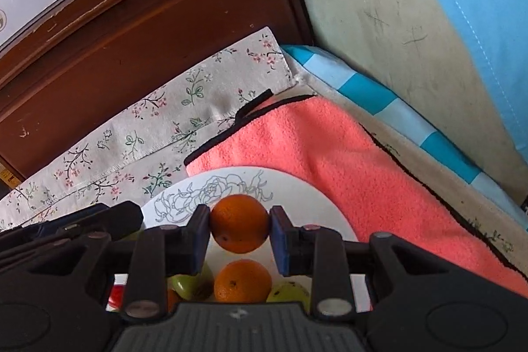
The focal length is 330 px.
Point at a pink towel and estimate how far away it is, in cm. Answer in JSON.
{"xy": [309, 139], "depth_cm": 23.6}
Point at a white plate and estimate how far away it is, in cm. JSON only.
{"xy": [304, 204], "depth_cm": 20.1}
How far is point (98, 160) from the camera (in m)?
0.347
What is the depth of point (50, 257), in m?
0.072
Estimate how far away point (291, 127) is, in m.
0.242
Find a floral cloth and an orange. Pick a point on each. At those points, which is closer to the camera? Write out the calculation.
Floral cloth: pixel (133, 156), depth ~ 35.0 cm
Orange: pixel (238, 220), depth ~ 12.9 cm
Depths: 12.9 < 35.0
Answer: orange
